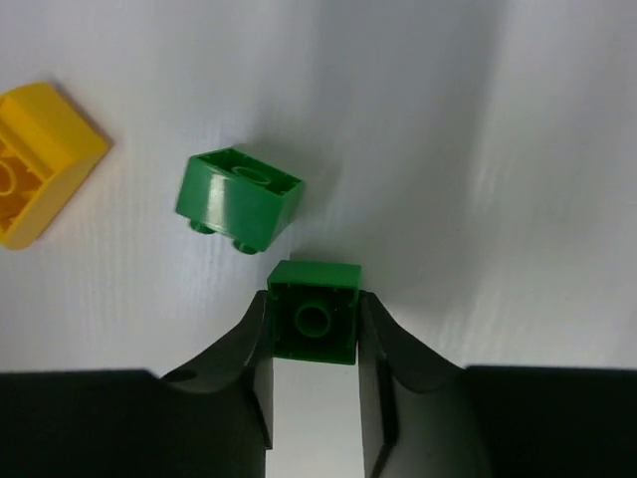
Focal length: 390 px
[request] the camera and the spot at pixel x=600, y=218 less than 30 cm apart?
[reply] yes
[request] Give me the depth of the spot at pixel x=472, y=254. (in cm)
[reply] Roughly 14.3 cm.
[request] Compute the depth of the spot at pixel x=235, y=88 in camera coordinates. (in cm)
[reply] Close to 13.6 cm.
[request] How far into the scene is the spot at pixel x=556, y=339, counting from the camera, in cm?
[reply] Approximately 14.8 cm.
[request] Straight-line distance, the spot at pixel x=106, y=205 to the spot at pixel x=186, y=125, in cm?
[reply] Straight line: 5.0 cm.
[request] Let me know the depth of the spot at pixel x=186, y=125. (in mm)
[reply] Somewhere near 143 mm.
